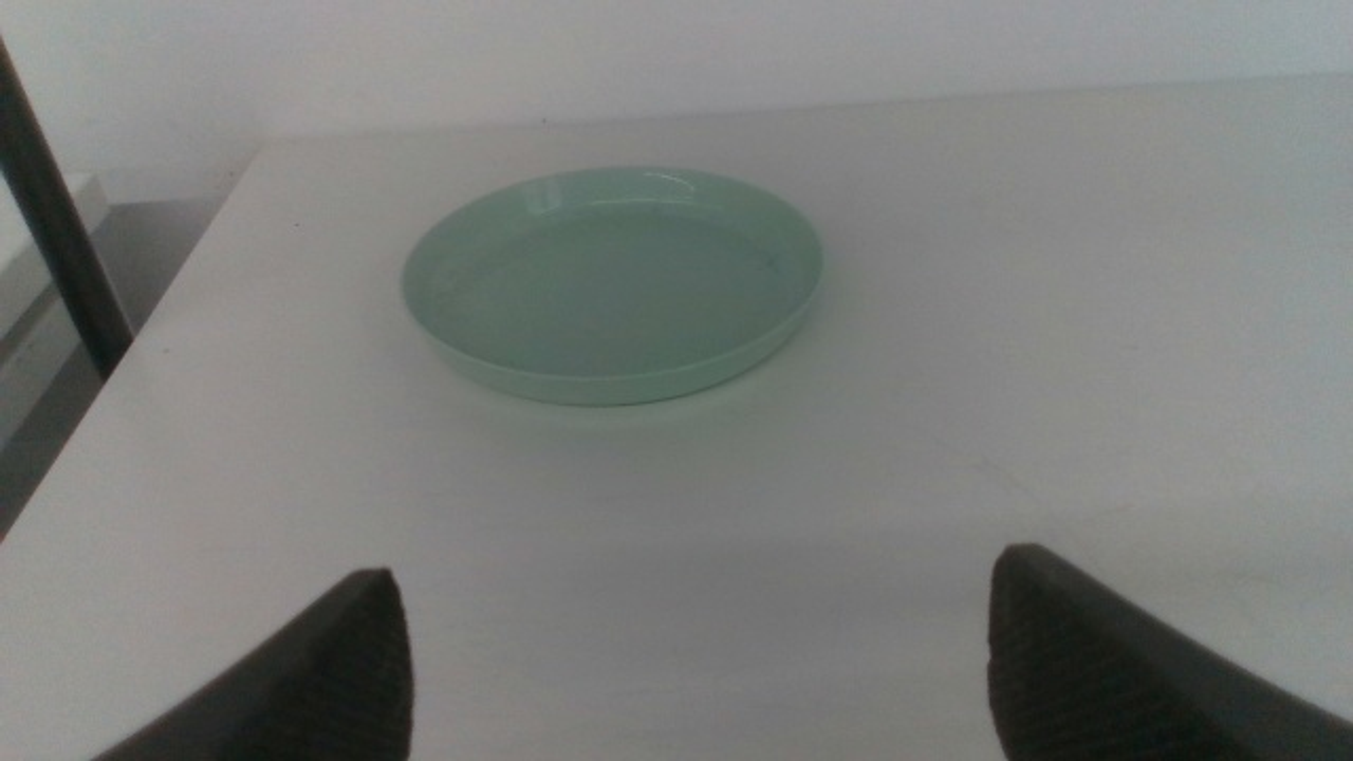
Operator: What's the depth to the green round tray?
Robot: 44.5 centimeters
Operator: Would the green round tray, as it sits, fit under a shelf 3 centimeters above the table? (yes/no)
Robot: Yes
